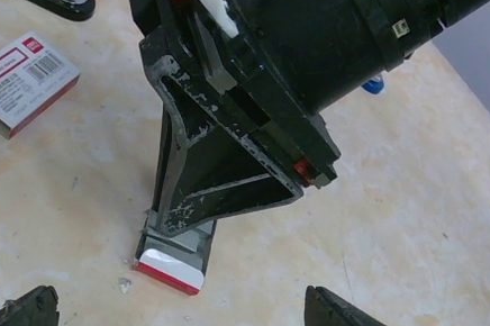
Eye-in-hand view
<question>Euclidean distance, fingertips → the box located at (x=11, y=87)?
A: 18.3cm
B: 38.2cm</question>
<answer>A: 18.3cm</answer>
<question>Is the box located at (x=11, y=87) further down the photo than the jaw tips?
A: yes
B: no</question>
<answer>B: no</answer>
